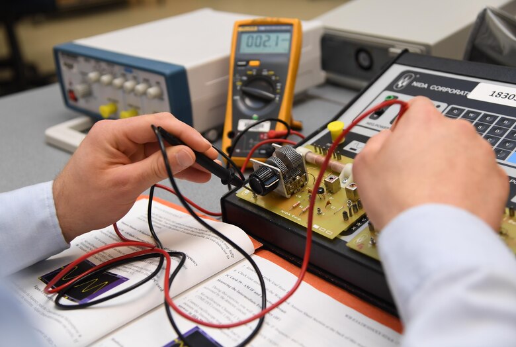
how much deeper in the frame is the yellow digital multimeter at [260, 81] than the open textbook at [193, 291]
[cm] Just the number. 29.8
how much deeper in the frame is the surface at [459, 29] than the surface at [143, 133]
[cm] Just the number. 33.3
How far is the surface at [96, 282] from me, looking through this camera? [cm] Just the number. 64.8
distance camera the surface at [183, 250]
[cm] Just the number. 67.8
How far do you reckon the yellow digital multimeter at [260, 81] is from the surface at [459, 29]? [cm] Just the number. 28.4
